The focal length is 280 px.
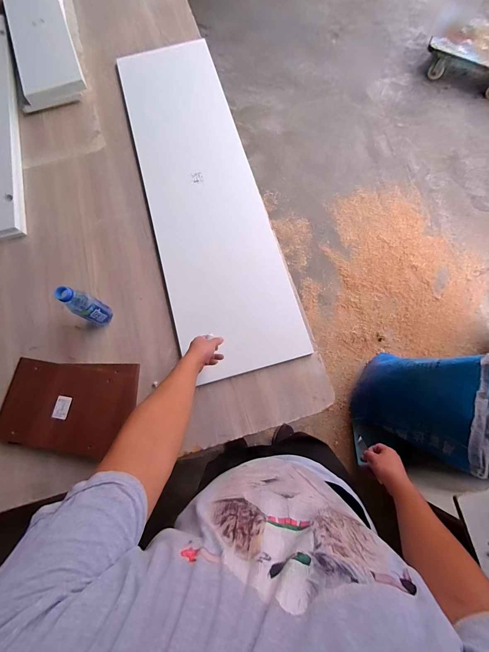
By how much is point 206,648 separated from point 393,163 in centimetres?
247.0

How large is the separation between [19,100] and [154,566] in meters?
1.753

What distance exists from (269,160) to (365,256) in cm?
96.3

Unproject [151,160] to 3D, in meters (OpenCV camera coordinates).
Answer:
(-0.353, -0.627, 1.044)

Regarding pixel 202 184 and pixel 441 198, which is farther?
pixel 441 198

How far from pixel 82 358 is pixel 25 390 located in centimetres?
16.7

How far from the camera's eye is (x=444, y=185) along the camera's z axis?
1911mm

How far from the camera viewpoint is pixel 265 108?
2115 mm

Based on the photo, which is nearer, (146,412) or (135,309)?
(146,412)

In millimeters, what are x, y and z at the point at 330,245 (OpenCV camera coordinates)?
(535, -502, 1712)

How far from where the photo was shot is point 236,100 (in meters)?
2.110

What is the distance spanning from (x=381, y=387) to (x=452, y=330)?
27.02 inches

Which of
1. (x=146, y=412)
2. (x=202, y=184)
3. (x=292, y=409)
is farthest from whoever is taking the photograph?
(x=202, y=184)

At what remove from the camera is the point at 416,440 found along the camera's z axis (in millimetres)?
1177

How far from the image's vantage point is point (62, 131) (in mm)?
1139

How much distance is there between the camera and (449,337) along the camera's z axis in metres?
1.570

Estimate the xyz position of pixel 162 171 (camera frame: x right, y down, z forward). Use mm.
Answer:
(-306, -578, 1027)

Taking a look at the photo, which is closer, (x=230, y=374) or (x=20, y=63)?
(x=230, y=374)

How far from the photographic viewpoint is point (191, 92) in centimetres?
114.9

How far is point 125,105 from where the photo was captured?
1.146 meters

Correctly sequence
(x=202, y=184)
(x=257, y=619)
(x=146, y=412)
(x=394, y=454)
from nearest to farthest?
(x=257, y=619)
(x=146, y=412)
(x=394, y=454)
(x=202, y=184)

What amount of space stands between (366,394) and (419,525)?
3.165 feet

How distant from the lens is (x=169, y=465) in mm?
400
